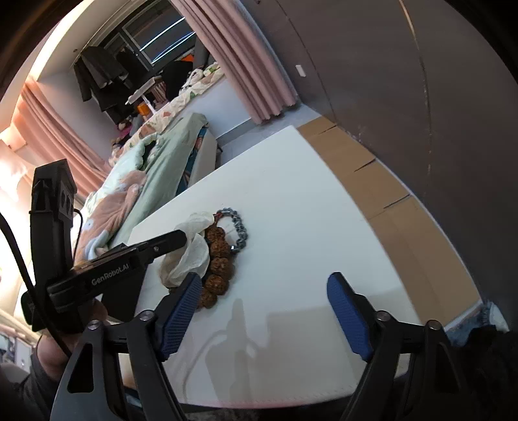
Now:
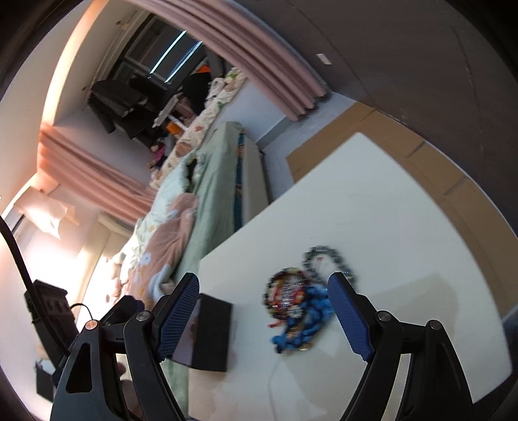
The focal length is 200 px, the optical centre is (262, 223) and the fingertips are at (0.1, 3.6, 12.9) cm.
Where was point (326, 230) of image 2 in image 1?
[237, 199]
